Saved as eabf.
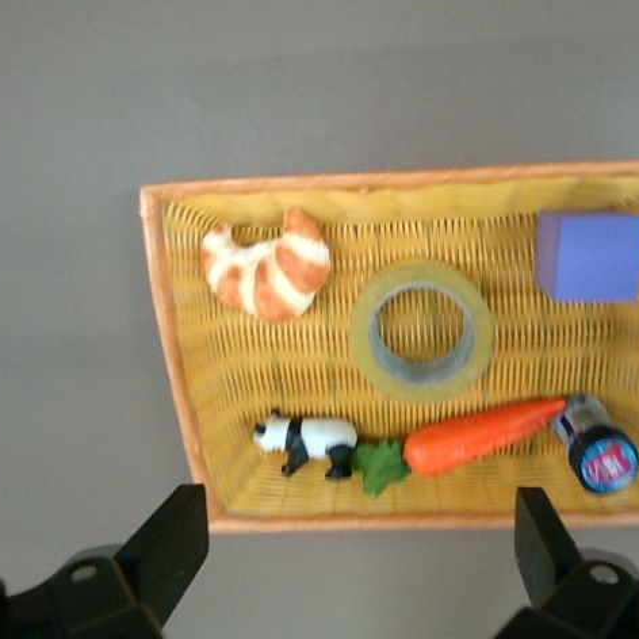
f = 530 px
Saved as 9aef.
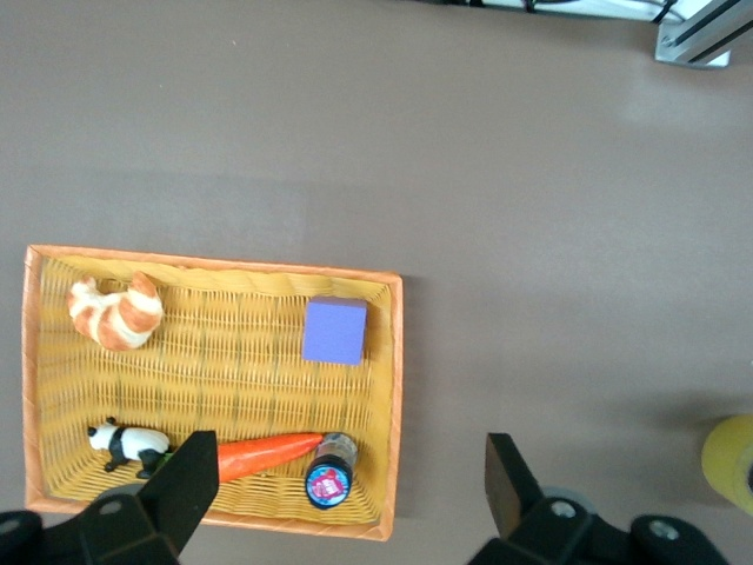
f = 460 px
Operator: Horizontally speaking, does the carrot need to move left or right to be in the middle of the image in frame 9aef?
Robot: right
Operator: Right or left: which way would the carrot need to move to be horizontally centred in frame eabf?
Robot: left
